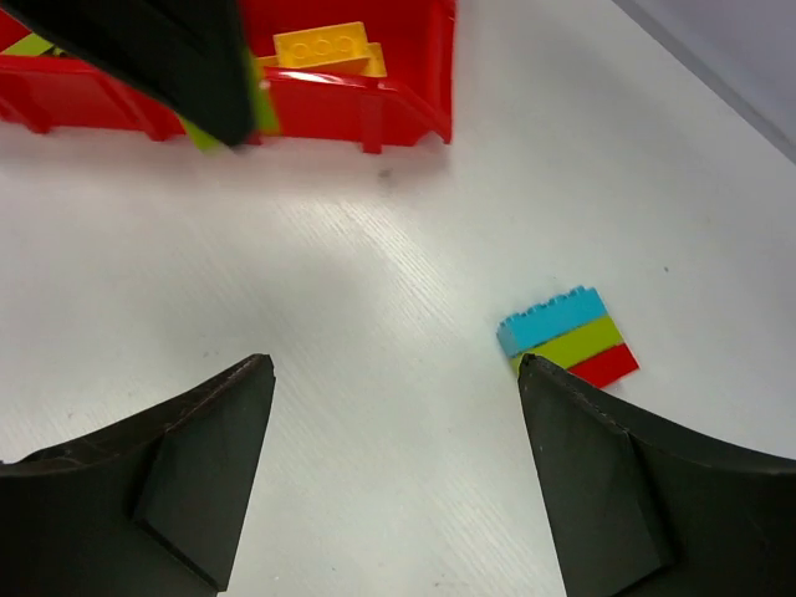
Considering only the image's vertical axis, the way the yellow lego at (336,49) lies from the red plastic brick at (606,367) is up.
If the red plastic brick at (606,367) were picked up and set down at the yellow lego at (336,49), it would have traveled across the image to the left.
